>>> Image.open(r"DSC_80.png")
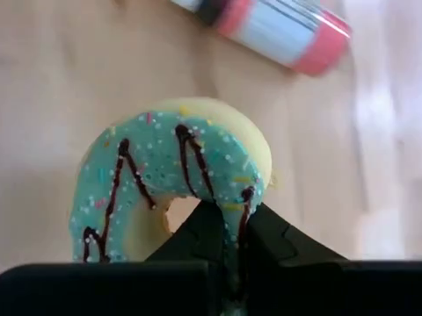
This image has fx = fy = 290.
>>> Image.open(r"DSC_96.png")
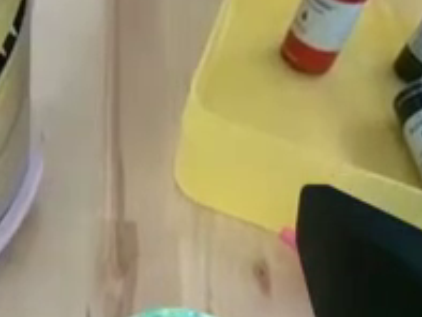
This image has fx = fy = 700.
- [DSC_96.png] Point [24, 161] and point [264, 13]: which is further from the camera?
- Point [264, 13].
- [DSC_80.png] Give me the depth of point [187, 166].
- Approximately 8.2 centimeters.
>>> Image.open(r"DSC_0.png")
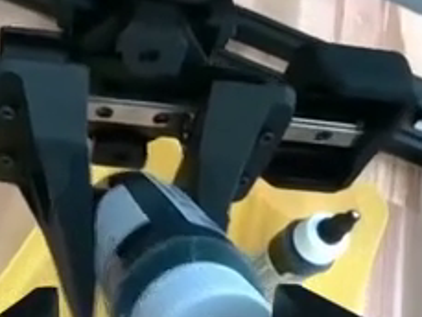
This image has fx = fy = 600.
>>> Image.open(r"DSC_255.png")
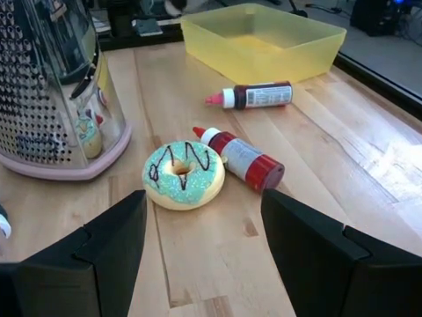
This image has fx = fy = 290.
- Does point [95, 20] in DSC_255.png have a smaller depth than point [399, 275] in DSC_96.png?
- No.
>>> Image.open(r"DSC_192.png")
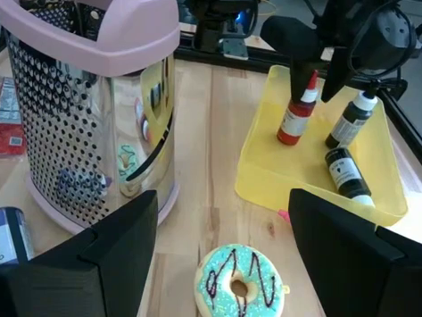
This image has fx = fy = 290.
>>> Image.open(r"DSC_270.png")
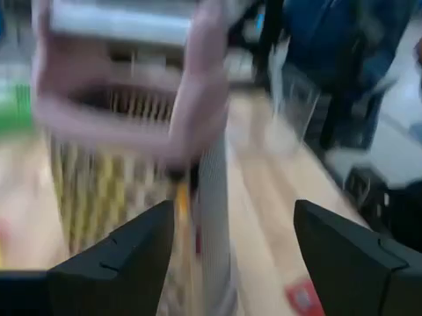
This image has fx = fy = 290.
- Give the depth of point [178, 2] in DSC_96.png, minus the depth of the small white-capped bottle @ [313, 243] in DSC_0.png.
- 12.6 centimeters.
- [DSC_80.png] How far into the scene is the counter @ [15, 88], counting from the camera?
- Approximately 13.4 centimeters.
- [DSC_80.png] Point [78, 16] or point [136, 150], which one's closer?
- Point [136, 150].
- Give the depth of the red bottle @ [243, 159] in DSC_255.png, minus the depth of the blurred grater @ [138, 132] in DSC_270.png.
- 14.9 centimeters.
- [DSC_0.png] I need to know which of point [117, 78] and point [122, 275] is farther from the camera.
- Point [117, 78].
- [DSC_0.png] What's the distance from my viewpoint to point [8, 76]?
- Approximately 17.5 centimeters.
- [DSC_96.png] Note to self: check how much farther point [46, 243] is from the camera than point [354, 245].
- Approximately 23.0 centimeters.
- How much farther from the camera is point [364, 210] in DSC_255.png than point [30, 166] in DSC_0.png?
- 9.5 centimeters.
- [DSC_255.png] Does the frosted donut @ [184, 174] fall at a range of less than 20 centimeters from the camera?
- No.
